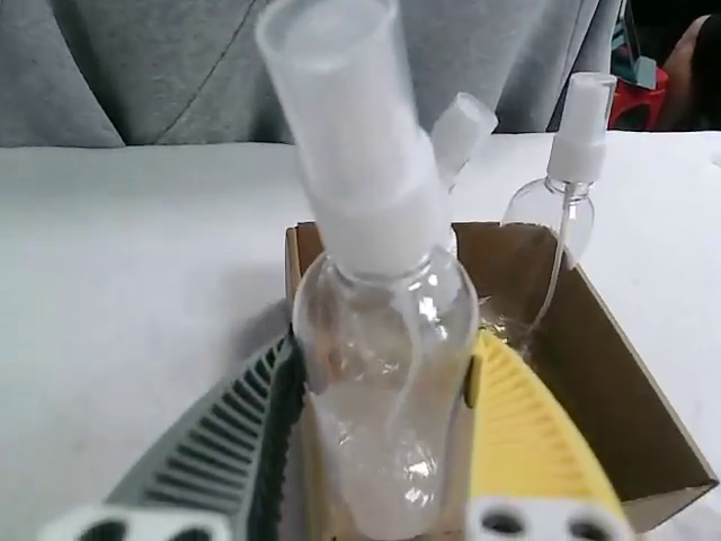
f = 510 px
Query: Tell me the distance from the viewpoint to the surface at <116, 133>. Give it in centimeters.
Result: 37.8 centimeters
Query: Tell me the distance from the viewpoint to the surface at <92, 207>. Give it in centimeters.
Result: 34.8 centimeters
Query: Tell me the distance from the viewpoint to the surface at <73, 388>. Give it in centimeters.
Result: 24.4 centimeters
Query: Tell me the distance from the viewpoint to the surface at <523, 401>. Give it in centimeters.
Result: 10.5 centimeters
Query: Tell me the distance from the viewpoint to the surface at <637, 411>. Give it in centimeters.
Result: 23.4 centimeters
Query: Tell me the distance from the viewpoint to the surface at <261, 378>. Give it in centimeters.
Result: 11.0 centimeters
